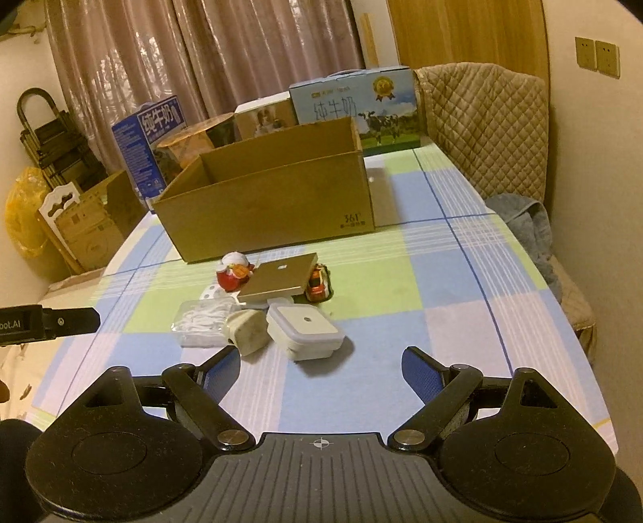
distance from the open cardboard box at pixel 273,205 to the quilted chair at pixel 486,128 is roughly 645 millimetres
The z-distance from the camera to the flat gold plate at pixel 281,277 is 361 millimetres.
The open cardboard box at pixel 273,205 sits 409 millimetres from the camera.
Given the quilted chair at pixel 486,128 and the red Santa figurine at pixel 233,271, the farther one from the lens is the quilted chair.
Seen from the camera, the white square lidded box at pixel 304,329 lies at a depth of 278 millimetres.
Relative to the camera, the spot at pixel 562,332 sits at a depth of 235 millimetres.
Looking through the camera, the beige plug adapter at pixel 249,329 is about 303 millimetres away.
